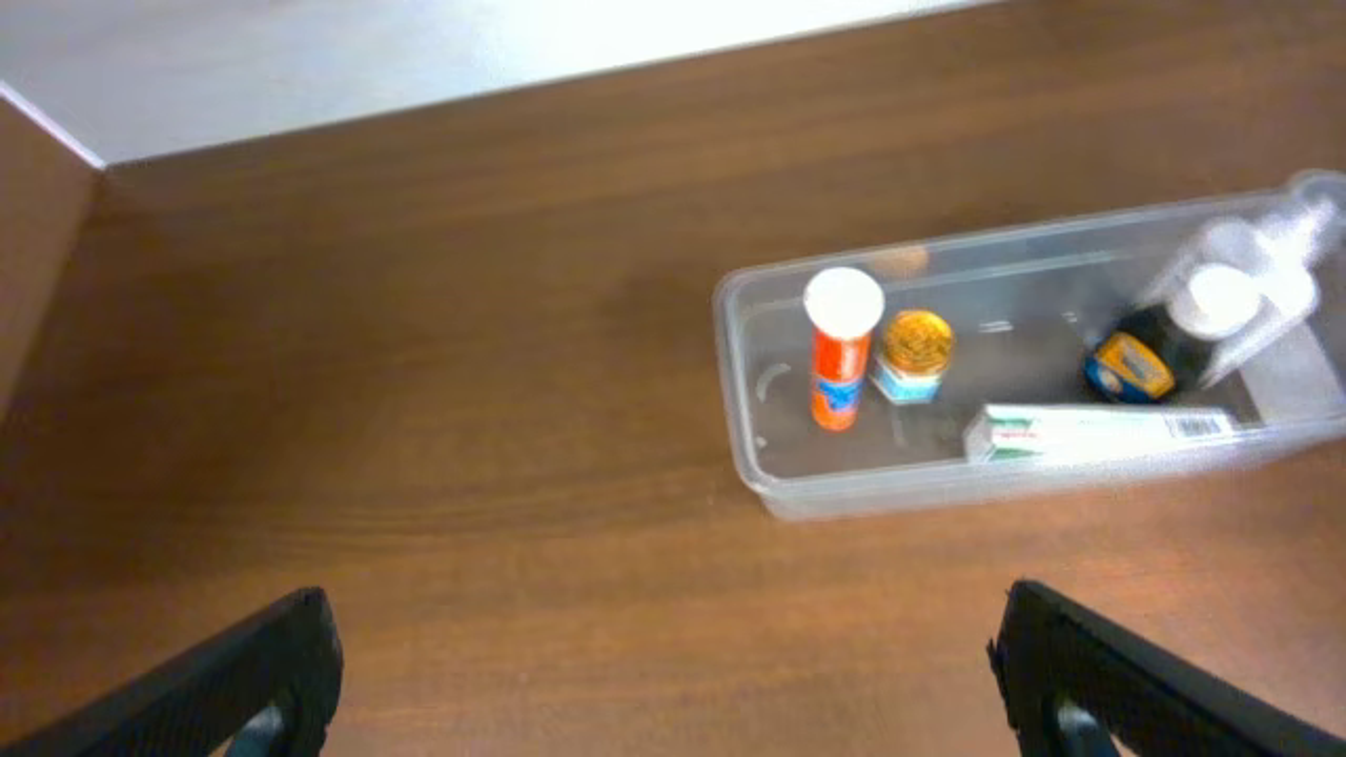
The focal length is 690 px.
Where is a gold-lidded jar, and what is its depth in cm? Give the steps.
Pixel: (913, 350)
Edge pixels: (902, 402), (925, 311)
Apparent size = √((925 − 902)² + (402 − 311)²) = 94 px
Physical size ≈ 5.9 cm
Distance from the camera = focal length × physical size / apparent size = 690 × 5.9 / 94 = 43.3 cm
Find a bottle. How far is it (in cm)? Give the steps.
Pixel: (1147, 364)
Edge pixels: (1147, 307), (1206, 366)
Apparent size = √((1206 − 1147)² + (366 − 307)²) = 83 px
Physical size ≈ 4.2 cm
Distance from the camera = focal length × physical size / apparent size = 690 × 4.2 / 83 = 34.9 cm
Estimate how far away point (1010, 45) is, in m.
0.568
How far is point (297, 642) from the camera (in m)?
0.085
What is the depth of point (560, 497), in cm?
45.4
